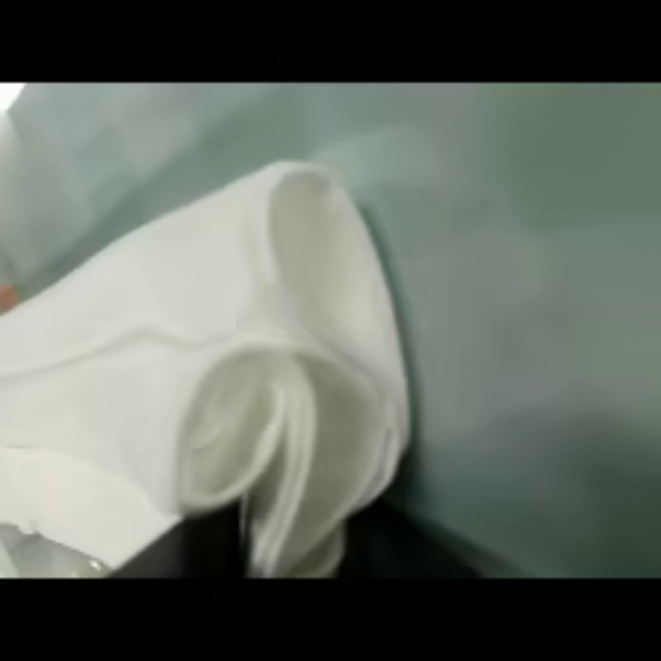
Where along the depth axis is the surface at x=435, y=216, counting from the camera? Measure in cm. Just the number.
Answer:
12.3
depth check: the surface at x=81, y=154 vs the surface at x=588, y=196, which is farther
Answer:
surface at x=81, y=154
Is the surface at x=568, y=323 in excess of 16 cm from the lens? True or false?
Answer:
false
